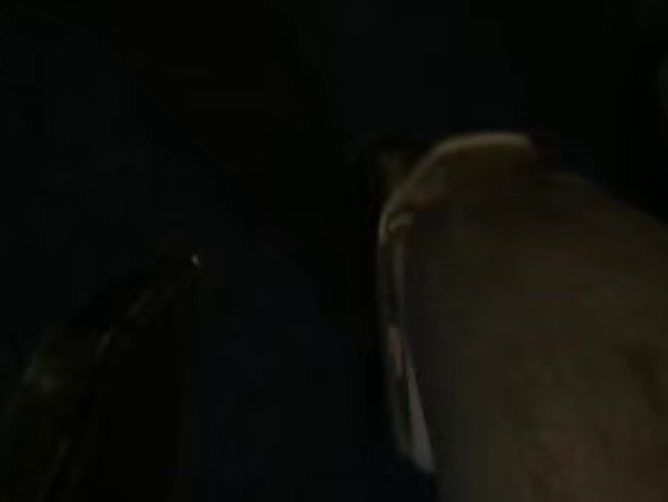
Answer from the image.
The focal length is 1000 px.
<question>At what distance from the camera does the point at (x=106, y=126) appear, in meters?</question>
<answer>0.621 meters</answer>
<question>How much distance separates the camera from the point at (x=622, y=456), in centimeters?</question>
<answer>12.6 centimeters</answer>
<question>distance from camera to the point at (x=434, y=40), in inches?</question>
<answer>24.1 inches</answer>
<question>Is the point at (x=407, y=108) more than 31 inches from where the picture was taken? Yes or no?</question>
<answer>no</answer>
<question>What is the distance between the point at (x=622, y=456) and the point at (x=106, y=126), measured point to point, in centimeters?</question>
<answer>53.5 centimeters</answer>
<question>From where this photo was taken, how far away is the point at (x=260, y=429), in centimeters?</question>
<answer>64.4 centimeters</answer>
